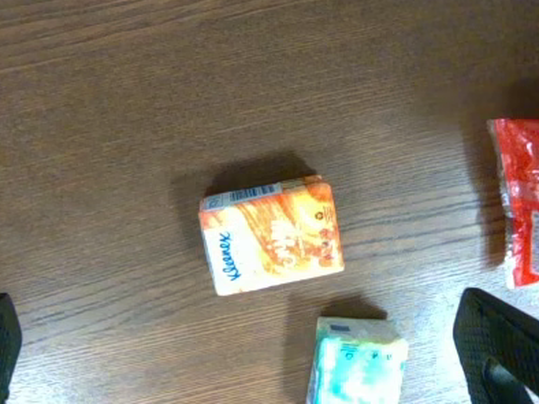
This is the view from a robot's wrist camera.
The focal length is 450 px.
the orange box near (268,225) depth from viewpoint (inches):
10
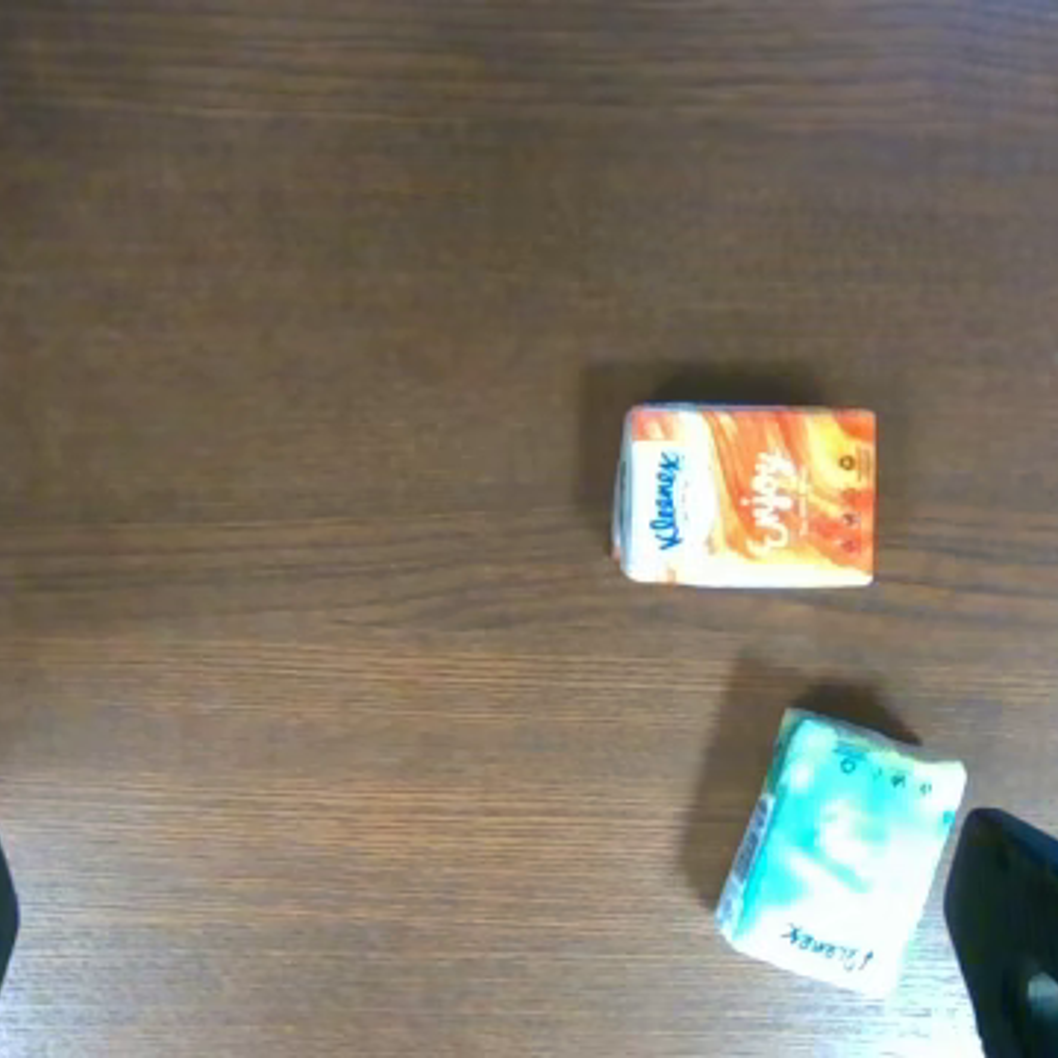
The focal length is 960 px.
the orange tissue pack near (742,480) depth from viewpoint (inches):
11
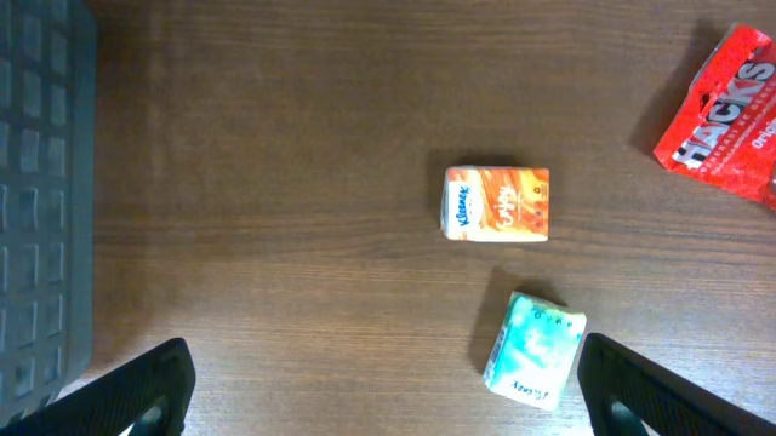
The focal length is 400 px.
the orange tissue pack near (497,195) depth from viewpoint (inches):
11
